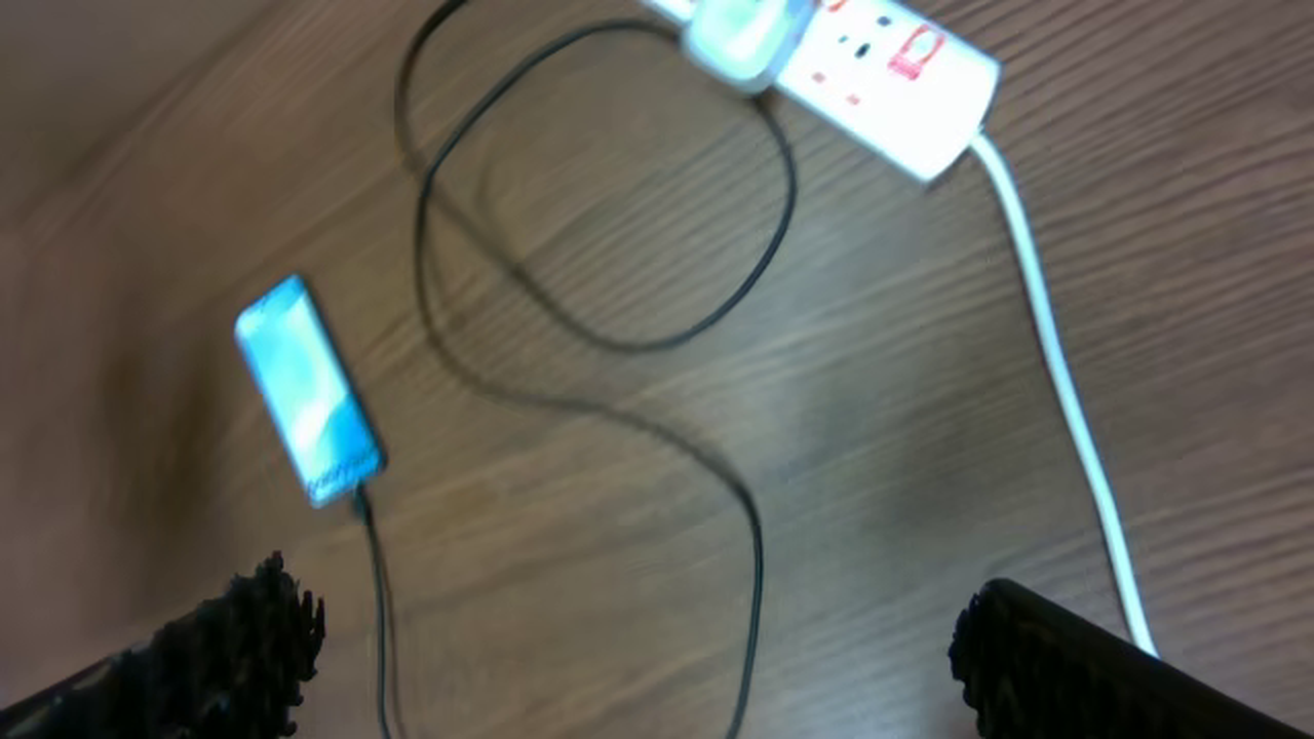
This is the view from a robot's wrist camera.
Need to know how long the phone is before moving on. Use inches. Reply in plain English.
My estimate is 6.4 inches.

